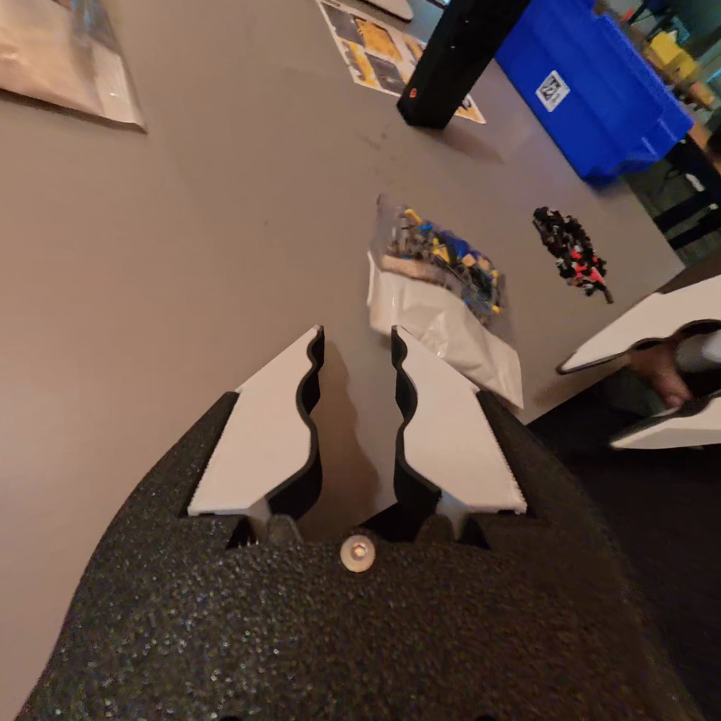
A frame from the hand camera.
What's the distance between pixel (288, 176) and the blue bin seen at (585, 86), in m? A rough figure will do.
0.49 m
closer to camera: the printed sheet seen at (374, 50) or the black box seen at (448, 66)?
the black box
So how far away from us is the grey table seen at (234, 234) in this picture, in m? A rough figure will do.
0.17 m
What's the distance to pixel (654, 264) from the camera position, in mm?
467 mm
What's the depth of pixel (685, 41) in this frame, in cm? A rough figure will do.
376 cm
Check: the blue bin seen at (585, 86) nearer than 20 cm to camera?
no
